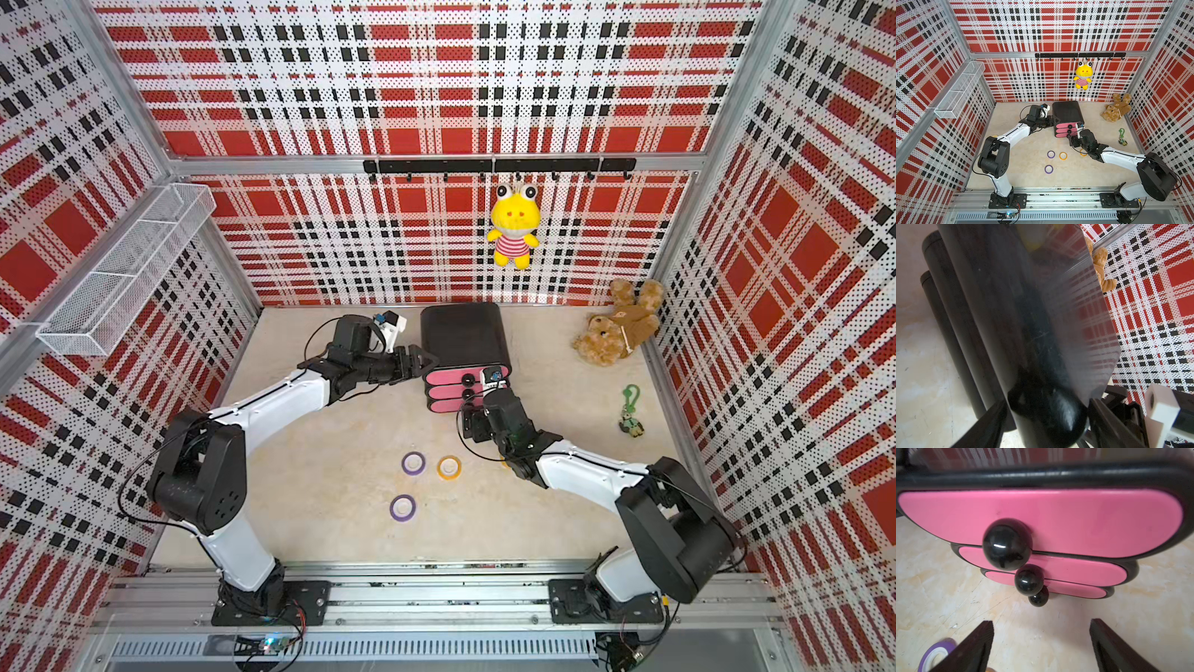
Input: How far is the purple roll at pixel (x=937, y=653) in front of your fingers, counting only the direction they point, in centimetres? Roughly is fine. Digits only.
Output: 5
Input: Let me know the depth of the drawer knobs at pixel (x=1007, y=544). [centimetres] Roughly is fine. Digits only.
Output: 7
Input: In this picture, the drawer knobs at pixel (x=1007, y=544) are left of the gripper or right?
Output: left
